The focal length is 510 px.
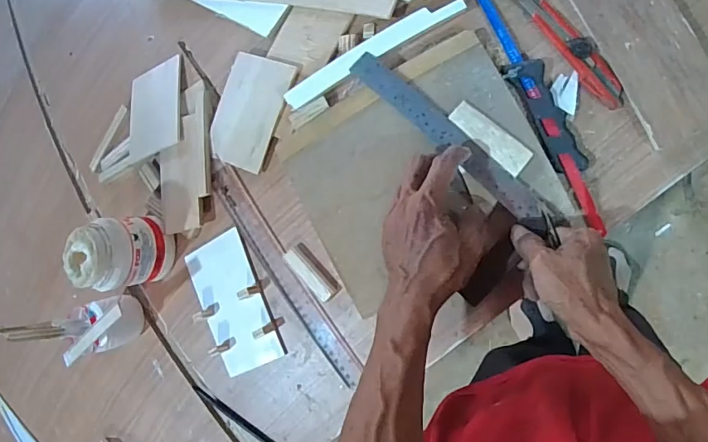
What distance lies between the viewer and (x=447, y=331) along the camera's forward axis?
50.9 cm

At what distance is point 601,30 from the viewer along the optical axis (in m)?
0.436

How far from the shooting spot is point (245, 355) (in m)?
0.582

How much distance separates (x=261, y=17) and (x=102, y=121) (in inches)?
11.26

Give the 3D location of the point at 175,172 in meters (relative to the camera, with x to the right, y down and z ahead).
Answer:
(-0.221, -0.066, 0.601)

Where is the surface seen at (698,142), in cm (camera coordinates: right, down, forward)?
(31.8, -9.1, 40.6)

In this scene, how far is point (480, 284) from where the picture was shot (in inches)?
17.97

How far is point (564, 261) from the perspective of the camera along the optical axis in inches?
14.95

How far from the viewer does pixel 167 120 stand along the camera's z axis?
1.981 feet

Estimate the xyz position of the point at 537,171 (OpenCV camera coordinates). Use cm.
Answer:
(16.8, -5.0, 45.5)

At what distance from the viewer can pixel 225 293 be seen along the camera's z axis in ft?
1.942

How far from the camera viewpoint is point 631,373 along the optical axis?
33.1 centimetres

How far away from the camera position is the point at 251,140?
569 mm
